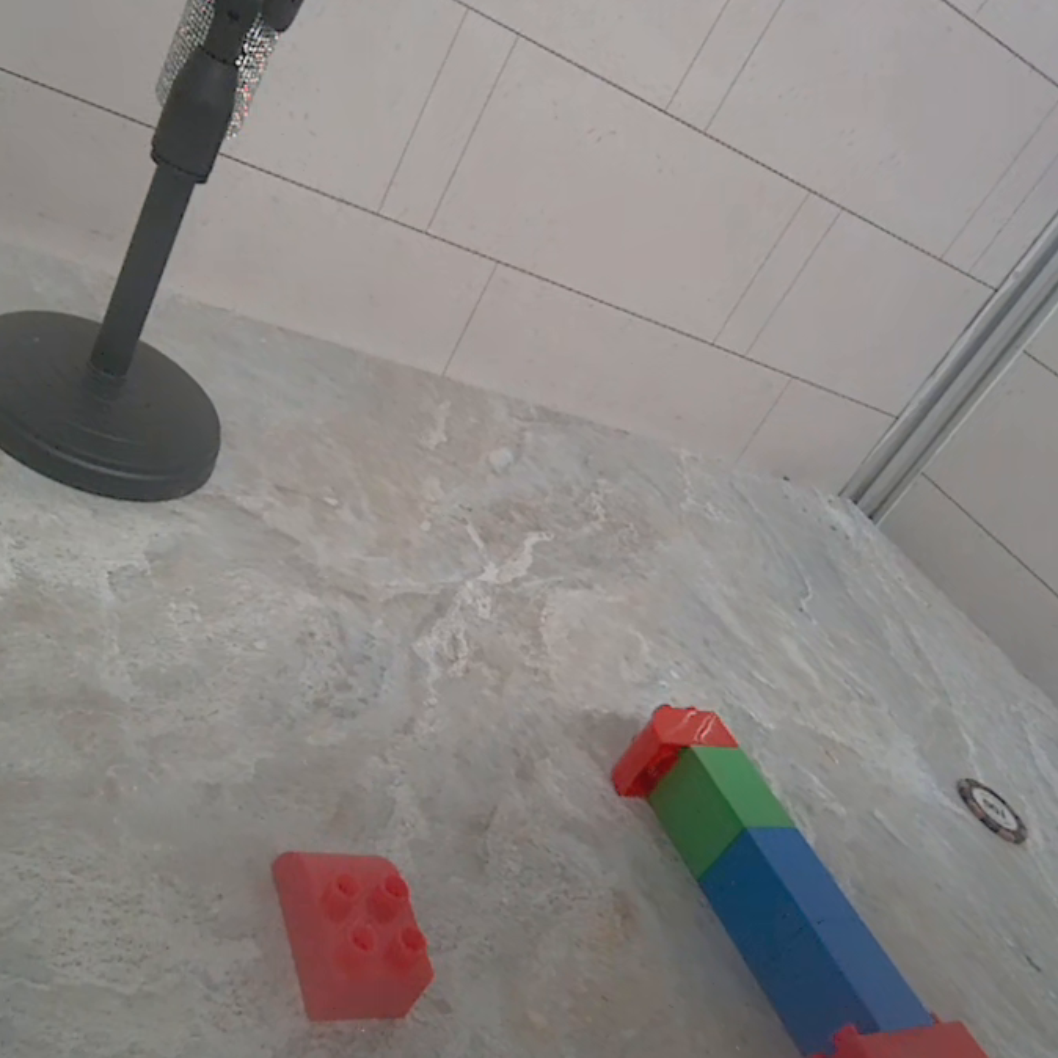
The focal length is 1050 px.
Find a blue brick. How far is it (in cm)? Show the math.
Pixel: (826, 974)
Edge pixels: (760, 982), (857, 913)
Span in the image = √((857 − 760)² + (982 − 913)²) = 119 px
True span ≈ 4.4 cm
Distance from the camera = focal length × true span / span in the image = 1050 × 4.4 / 119 = 38.8 cm
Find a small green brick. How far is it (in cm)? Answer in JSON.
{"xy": [711, 798], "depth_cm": 40.9}
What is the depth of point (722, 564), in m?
0.66
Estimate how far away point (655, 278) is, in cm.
71.8
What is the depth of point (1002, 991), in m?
0.44
